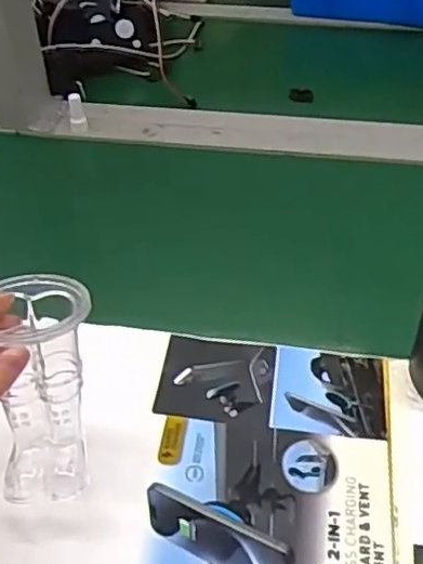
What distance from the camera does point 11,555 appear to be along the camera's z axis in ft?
1.524

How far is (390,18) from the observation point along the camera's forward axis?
104.3 cm

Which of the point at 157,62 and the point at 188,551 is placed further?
the point at 157,62

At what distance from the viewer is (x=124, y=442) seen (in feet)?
1.693

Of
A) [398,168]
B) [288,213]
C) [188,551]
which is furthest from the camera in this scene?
[288,213]

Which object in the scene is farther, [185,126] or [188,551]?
[185,126]

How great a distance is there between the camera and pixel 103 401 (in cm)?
53.8

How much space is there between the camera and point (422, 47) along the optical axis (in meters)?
1.060

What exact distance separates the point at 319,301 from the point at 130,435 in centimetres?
52.6

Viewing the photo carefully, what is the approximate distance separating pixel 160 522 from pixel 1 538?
106 mm

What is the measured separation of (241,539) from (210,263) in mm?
539

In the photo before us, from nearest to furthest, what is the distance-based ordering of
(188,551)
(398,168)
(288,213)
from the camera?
(188,551) < (398,168) < (288,213)

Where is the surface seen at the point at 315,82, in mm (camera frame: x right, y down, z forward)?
(173, -331, 1080)

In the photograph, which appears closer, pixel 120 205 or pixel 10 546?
pixel 10 546

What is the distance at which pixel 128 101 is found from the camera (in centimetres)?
91.5

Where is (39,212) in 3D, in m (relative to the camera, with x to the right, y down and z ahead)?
(-0.242, -0.098, 0.946)

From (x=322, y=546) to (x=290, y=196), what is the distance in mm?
497

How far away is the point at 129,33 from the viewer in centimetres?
94.8

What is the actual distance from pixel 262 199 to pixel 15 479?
53.2 cm

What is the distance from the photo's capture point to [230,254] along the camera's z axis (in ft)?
3.133

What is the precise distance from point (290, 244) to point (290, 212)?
5.4 cm

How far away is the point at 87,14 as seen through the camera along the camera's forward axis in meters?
0.931

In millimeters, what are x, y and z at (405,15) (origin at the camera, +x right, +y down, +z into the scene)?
(314, -431, 1035)
